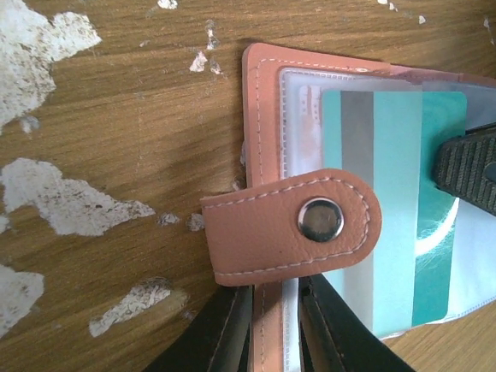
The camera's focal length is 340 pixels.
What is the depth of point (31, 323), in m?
0.071
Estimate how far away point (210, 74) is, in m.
0.088
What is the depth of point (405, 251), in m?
0.120
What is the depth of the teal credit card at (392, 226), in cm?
12.1
